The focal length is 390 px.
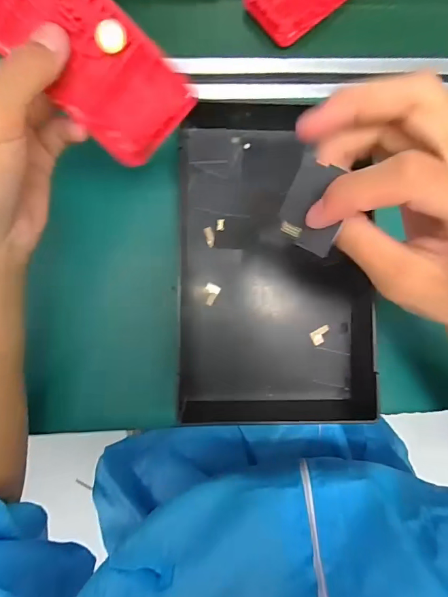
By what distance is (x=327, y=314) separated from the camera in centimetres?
35.8

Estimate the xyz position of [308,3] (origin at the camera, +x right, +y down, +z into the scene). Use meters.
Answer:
(0.080, -0.280, 0.348)

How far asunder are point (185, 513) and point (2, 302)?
0.624 feet

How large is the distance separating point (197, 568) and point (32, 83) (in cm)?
29.5

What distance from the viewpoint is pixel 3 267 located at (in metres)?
0.22

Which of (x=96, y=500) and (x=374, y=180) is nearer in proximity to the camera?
(x=374, y=180)

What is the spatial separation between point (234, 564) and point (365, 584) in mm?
79

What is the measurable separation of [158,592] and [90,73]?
0.30 m

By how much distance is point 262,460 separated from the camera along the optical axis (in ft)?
1.29

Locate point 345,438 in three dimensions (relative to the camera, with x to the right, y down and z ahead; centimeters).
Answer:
(12.9, 14.7, 41.8)

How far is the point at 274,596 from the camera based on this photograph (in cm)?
24.2

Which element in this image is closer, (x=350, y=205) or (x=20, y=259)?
(x=350, y=205)

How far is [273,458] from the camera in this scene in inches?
15.59

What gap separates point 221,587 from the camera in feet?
0.81

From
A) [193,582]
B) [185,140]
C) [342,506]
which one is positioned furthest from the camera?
[185,140]

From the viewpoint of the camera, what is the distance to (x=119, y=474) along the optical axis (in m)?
0.46

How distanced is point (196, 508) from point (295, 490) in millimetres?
73

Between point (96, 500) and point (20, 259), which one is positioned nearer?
point (20, 259)

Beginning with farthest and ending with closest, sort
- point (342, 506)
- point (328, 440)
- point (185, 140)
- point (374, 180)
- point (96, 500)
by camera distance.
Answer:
point (96, 500)
point (328, 440)
point (185, 140)
point (342, 506)
point (374, 180)

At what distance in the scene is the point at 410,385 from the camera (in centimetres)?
37.1

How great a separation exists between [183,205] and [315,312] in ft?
0.51

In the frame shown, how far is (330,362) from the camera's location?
1.179 feet

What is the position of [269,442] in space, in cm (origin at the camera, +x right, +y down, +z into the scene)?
(4.7, 14.4, 40.2)
